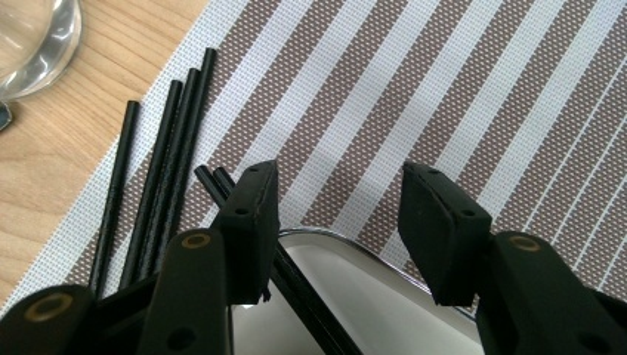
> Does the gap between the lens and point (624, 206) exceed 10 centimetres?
Yes.
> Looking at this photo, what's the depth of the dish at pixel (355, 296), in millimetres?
Roughly 129 millimetres.
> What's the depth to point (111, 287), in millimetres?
Roughly 130 millimetres.
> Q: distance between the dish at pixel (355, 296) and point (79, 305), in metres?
Roughly 0.098 metres.
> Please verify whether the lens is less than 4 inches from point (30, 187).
No.
